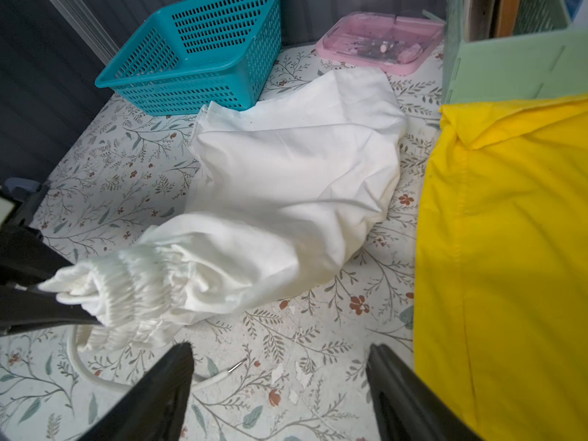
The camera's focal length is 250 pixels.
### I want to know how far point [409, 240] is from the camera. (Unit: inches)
10.9 inches.

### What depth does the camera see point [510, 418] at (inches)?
I'd estimate 7.4 inches.

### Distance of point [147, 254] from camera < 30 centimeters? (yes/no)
yes

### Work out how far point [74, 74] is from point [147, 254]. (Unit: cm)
It's about 79.8 centimeters.

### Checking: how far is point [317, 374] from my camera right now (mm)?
Close to 241 millimeters.

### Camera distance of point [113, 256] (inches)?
Its depth is about 5.1 inches.

